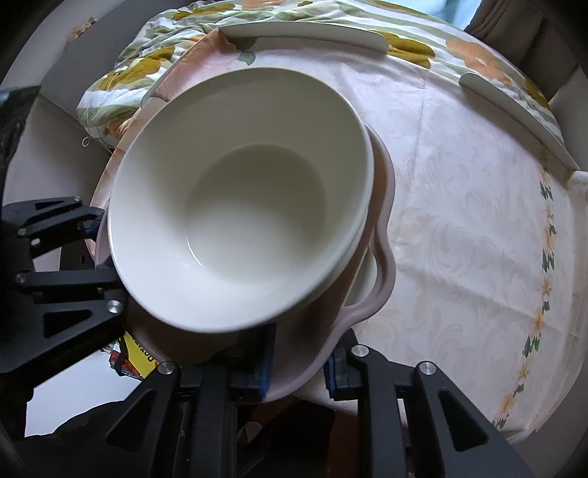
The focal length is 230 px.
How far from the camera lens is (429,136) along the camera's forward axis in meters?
0.173

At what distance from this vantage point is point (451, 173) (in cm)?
16.5

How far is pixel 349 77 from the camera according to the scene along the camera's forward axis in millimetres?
197

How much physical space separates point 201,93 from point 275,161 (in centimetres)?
5.8

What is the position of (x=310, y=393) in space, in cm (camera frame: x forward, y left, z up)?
(15.0, -1.3, -11.0)

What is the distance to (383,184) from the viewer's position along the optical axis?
8.0cm

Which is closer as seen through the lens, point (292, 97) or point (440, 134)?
point (292, 97)

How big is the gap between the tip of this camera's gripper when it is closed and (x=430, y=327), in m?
0.110

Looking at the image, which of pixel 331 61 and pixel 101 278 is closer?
pixel 101 278

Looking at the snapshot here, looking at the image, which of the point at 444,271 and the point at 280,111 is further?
the point at 444,271

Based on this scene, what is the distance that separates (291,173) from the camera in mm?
117

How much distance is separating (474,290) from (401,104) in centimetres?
19.6

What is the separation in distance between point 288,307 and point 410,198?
155 millimetres

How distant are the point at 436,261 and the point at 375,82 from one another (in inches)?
8.03

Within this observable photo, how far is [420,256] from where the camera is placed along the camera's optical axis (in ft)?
0.516

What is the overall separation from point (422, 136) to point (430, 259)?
121 millimetres

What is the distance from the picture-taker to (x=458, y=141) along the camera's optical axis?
0.168 m

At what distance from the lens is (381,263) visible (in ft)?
0.264

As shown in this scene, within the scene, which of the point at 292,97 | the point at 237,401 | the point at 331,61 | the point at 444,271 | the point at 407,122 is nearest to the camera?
the point at 237,401

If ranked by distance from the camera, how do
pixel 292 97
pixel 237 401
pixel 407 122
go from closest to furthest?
pixel 237 401, pixel 292 97, pixel 407 122

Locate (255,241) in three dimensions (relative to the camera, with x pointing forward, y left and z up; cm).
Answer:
(11.5, 2.0, 0.5)

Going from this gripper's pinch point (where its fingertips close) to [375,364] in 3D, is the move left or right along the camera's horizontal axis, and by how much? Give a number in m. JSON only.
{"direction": "right", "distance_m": 0.027}

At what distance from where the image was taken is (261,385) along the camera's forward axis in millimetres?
65

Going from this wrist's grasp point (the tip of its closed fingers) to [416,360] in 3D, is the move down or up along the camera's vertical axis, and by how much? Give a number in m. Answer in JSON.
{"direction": "down", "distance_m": 0.049}

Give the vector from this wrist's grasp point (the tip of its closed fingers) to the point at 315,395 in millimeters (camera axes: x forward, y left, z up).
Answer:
(20, -16, -75)

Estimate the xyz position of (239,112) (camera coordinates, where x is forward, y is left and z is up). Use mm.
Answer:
(105, 30, 76)

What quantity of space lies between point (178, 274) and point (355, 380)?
9.2 cm
